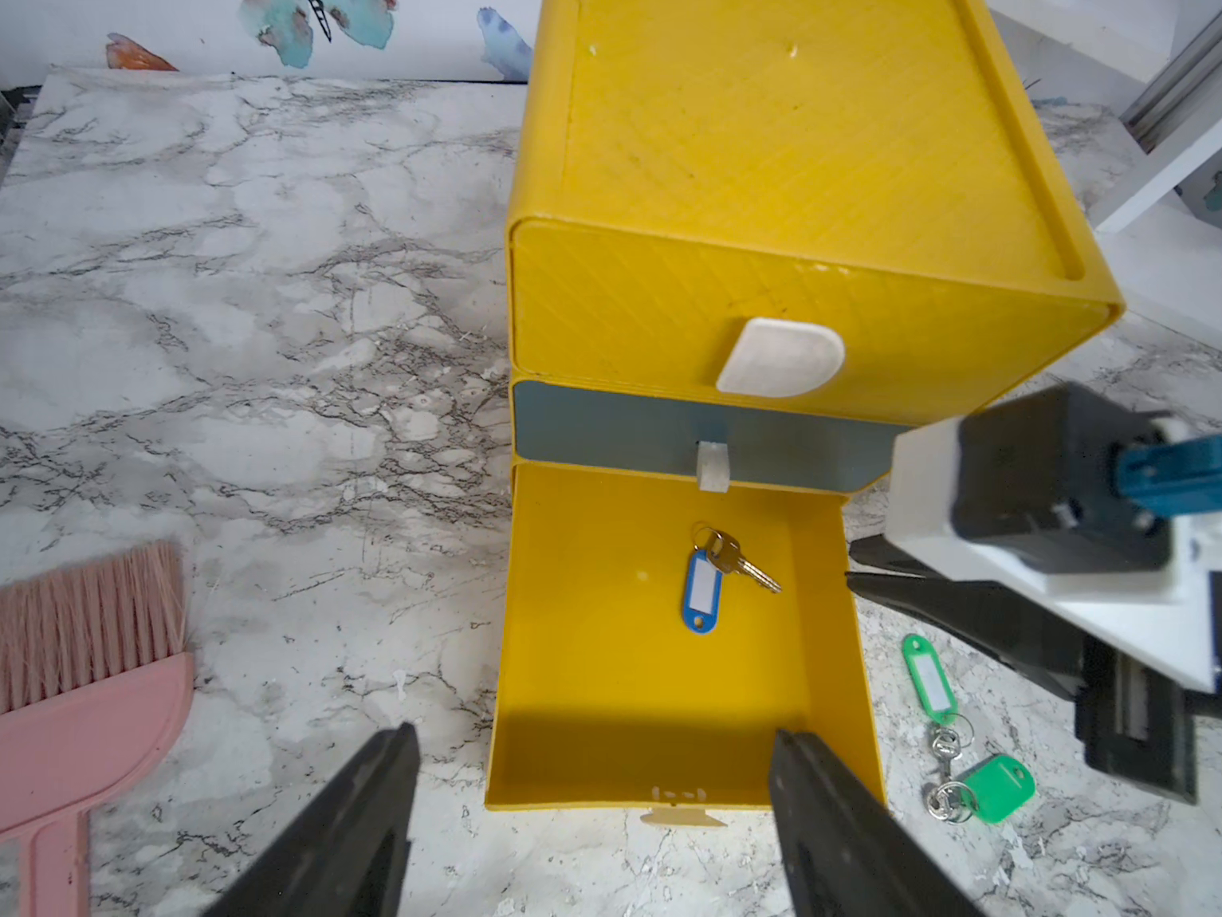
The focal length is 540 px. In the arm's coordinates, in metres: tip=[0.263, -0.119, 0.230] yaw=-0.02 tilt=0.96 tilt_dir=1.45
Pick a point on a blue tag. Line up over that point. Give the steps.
Blue tag: at (703, 583)
Where the gripper would land: (532, 750)
Offset right in the picture: about 0.101 m
Offset up in the picture: about 0.085 m
Picture right, in the arm's axes = (cos(yaw), sin(yaw)) = (cos(-0.02), sin(-0.02)) = (1.000, -0.020)
Picture up, in the arm's axes = (-sin(yaw), cos(yaw)) = (0.020, 1.000)
Move = offset right * picture right + offset up * picture up = 0.101 * (1.000, -0.020) + 0.085 * (0.020, 1.000) = (0.103, 0.083) m
Target = tip + move = (0.263, -0.119) + (0.103, 0.083) = (0.366, -0.036) m
Distance to move = sqrt(0.103^2 + 0.083^2) = 0.132 m
Already lined up (within 0.02 m)? 0.132 >= 0.02, so no
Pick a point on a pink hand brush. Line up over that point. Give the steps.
Pink hand brush: at (49, 669)
Where the gripper would land: (532, 750)
Offset right in the picture: about -0.245 m
Offset up in the picture: about 0.035 m
Picture right, in the arm's axes = (cos(yaw), sin(yaw)) = (cos(-0.02), sin(-0.02)) = (1.000, -0.020)
Picture up, in the arm's axes = (-sin(yaw), cos(yaw)) = (0.020, 1.000)
Move = offset right * picture right + offset up * picture up = -0.245 * (1.000, -0.020) + 0.035 * (0.020, 1.000) = (-0.244, 0.040) m
Target = tip + move = (0.263, -0.119) + (-0.244, 0.040) = (0.019, -0.079) m
Distance to move = sqrt((-0.244)^2 + 0.040^2) = 0.247 m
Already lined up (within 0.02 m)? 0.247 >= 0.02, so no
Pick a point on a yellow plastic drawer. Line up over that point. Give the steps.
Yellow plastic drawer: at (787, 151)
Where the gripper would land: (532, 750)
Offset right in the picture: about 0.062 m
Offset up in the picture: about 0.156 m
Picture right, in the arm's axes = (cos(yaw), sin(yaw)) = (cos(-0.02), sin(-0.02)) = (1.000, -0.020)
Picture up, in the arm's axes = (-sin(yaw), cos(yaw)) = (0.020, 1.000)
Move = offset right * picture right + offset up * picture up = 0.062 * (1.000, -0.020) + 0.156 * (0.020, 1.000) = (0.065, 0.155) m
Target = tip + move = (0.263, -0.119) + (0.065, 0.155) = (0.328, 0.036) m
Distance to move = sqrt(0.065^2 + 0.155^2) = 0.168 m
Already lined up (within 0.02 m)? 0.168 >= 0.02, so no
